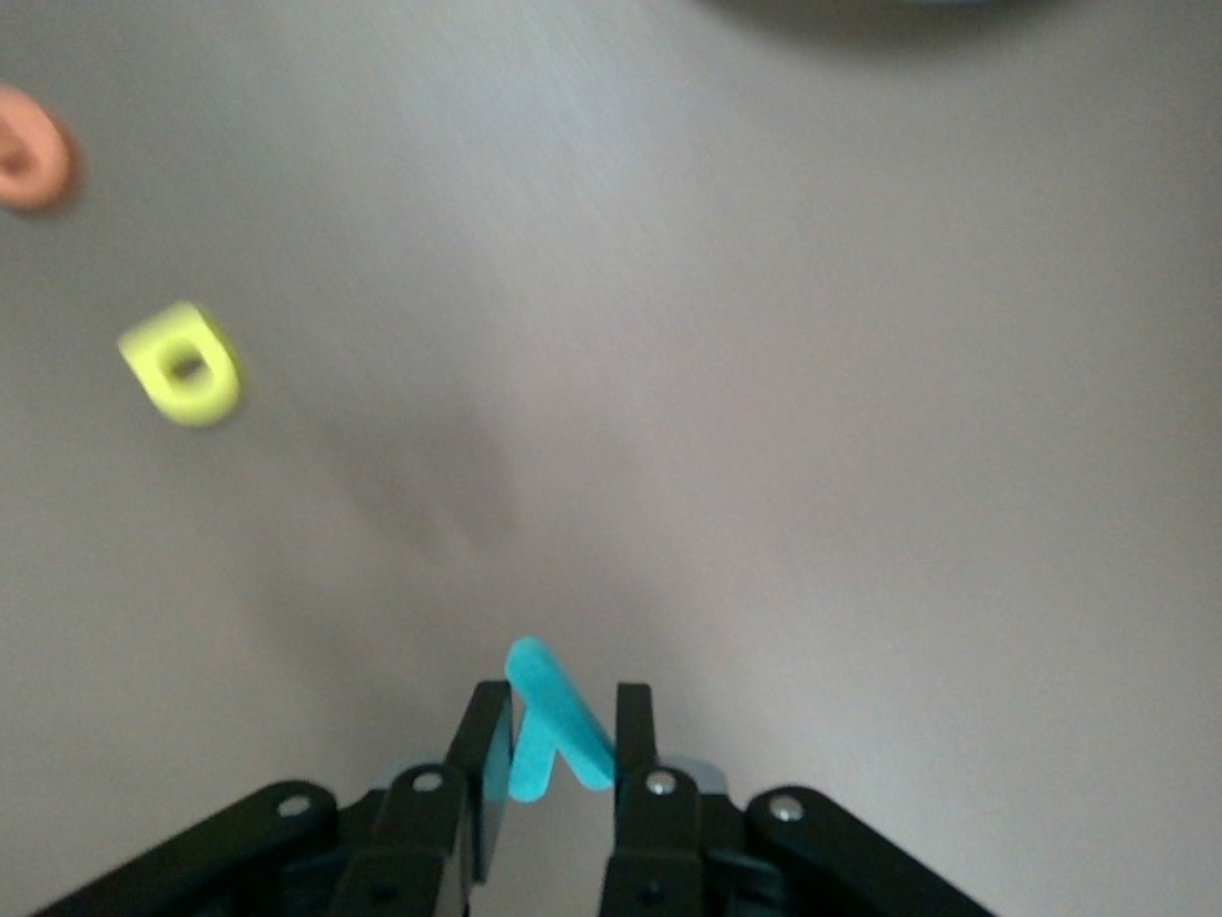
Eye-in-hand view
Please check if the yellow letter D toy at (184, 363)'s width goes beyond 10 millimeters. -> yes
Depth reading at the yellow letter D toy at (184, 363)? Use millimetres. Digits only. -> 201
